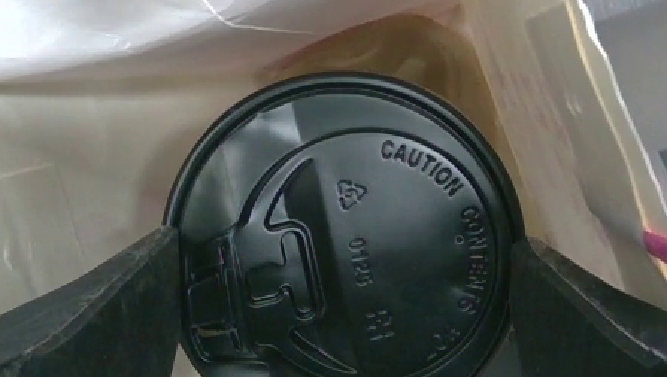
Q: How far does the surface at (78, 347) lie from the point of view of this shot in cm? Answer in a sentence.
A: The camera sees the surface at (78, 347) at a depth of 9.3 centimetres.
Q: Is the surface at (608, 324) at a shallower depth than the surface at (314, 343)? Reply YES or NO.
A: YES
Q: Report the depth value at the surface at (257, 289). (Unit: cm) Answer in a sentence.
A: The estimated depth of the surface at (257, 289) from the camera is 14.4 centimetres.
